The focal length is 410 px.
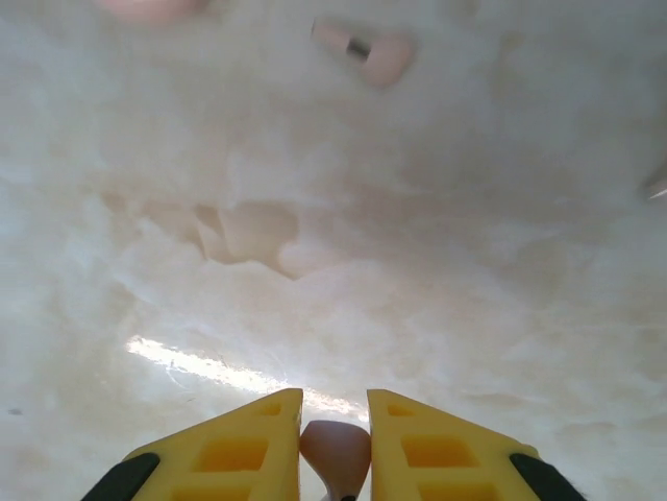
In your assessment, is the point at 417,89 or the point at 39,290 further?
the point at 39,290

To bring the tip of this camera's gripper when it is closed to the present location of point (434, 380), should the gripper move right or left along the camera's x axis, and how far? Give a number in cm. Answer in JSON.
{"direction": "right", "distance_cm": 3.8}

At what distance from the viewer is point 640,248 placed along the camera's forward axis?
0.474 ft

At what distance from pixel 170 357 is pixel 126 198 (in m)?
0.064

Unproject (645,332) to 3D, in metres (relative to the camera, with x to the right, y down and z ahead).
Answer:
(0.115, 0.028, 0.149)

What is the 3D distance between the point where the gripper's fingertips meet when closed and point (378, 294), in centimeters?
6.5

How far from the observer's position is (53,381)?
16.8 centimetres

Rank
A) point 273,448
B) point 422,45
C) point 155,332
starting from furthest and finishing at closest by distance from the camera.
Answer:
point 155,332 > point 422,45 > point 273,448

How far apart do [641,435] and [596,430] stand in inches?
0.66

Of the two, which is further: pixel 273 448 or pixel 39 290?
pixel 39 290

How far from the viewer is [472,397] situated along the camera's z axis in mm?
157

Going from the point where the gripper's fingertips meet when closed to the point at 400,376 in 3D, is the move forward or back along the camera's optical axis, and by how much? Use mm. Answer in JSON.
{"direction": "forward", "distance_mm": 65}

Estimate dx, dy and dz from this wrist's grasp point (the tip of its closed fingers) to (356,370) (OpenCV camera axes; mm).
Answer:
(8, 9, 65)

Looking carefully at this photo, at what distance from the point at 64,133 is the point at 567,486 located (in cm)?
18.1

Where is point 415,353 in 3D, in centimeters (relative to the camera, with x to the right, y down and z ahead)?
(3.1, 3.7, 15.6)

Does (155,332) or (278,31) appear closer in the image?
(278,31)

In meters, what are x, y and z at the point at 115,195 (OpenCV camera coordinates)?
(-0.082, -0.022, 0.154)

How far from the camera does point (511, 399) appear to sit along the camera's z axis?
15.7 centimetres

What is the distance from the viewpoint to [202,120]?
0.147 metres

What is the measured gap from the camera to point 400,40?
13.8 cm

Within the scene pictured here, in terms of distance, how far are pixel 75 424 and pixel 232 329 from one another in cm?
8.2

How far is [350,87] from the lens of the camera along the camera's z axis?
14.2 centimetres

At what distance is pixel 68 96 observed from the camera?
149mm

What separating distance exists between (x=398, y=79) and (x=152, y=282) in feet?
0.386

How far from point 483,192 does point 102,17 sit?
0.486 feet

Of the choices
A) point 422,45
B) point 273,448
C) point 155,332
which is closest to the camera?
point 273,448

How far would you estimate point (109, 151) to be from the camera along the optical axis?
0.151m
